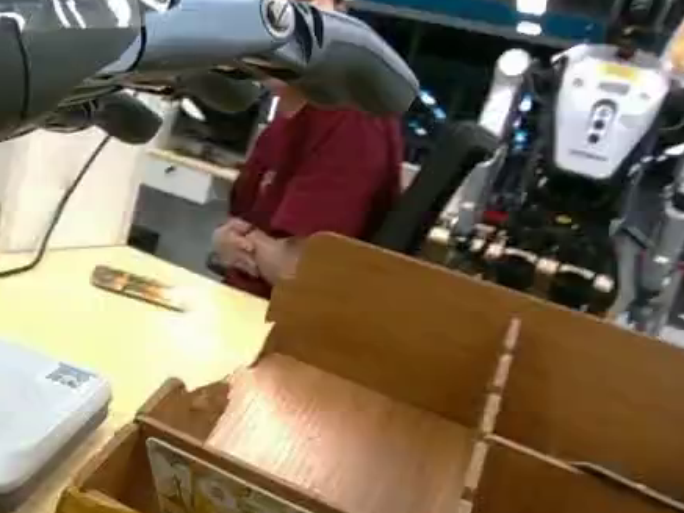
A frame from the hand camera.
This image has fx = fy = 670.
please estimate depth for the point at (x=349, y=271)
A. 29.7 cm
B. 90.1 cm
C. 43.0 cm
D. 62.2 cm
A
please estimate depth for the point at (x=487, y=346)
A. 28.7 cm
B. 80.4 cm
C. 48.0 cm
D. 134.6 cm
A
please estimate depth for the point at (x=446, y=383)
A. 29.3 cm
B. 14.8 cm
A
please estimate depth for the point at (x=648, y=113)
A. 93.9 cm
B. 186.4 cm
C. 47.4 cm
B
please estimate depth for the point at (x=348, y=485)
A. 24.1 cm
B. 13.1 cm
A
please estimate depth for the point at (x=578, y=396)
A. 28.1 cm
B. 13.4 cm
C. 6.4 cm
A
